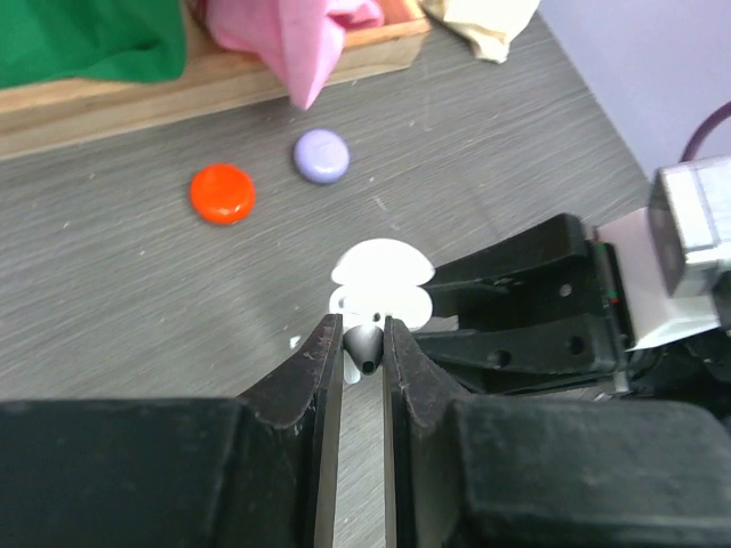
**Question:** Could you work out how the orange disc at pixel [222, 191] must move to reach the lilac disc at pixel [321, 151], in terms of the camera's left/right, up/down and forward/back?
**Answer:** 7.3 centimeters right / 4.2 centimeters up / 4.1 centimeters forward.

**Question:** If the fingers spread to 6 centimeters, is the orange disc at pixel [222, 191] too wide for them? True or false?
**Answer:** False.

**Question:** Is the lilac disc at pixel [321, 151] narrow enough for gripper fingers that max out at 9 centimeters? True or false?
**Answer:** True.

